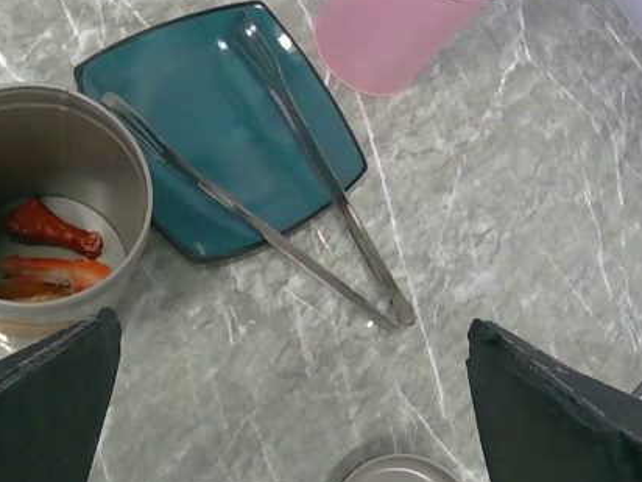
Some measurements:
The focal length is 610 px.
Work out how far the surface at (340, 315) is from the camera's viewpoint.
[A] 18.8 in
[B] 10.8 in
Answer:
A
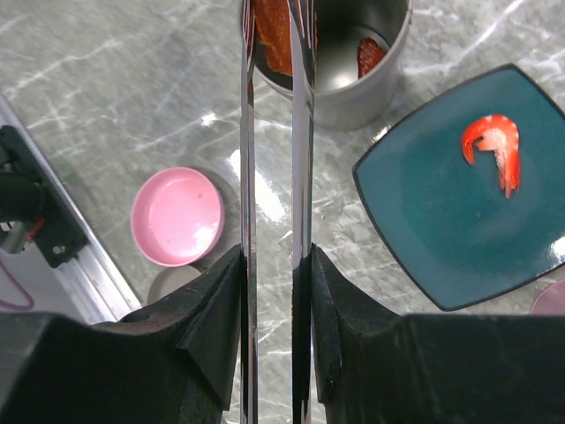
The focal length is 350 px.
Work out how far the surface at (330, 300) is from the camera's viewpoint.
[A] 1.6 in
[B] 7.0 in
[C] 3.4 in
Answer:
C
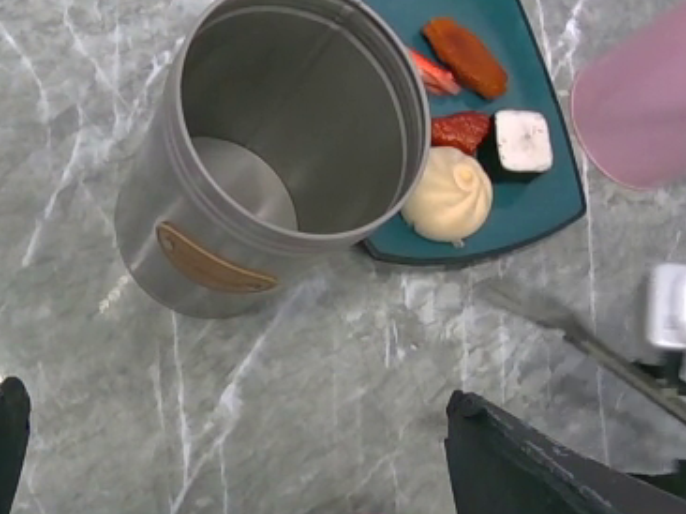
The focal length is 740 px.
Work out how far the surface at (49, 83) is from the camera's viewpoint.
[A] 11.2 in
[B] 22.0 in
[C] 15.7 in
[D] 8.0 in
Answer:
C
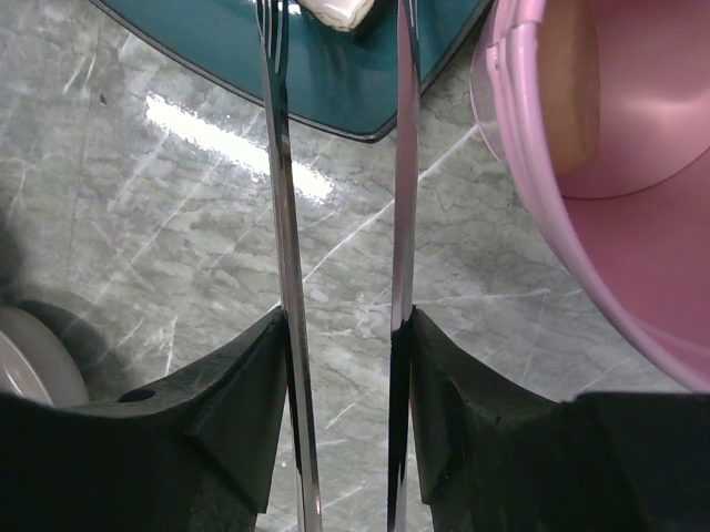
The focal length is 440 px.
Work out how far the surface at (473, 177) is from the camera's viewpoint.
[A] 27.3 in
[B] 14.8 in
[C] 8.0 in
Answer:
C
